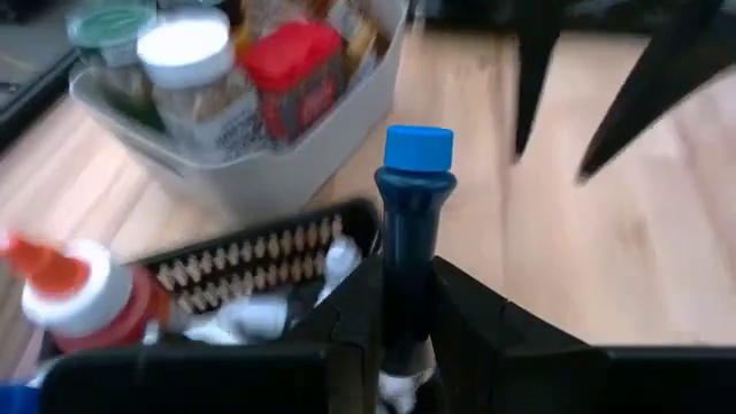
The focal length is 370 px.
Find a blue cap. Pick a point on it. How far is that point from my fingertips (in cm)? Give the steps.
Where the fingertips would meet: at (405, 275), depth ≈ 11.0 cm
Blue cap: at (418, 153), depth ≈ 8.2 cm
Forward = object depth - fingertip depth = 8.2 - 11.0 = -2.8 cm
Right of the fingertips ≈ 0.0 cm
Down from the fingertips ≈ -3.2 cm
Straight-line distance = sqrt(forward^2 + right^2 + down^2) = sqrt((-2.8)^2 + 0.0^2 + (-3.2)^2) = 4.3 cm
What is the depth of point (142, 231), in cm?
25.0
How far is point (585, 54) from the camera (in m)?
0.356
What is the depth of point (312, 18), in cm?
24.7
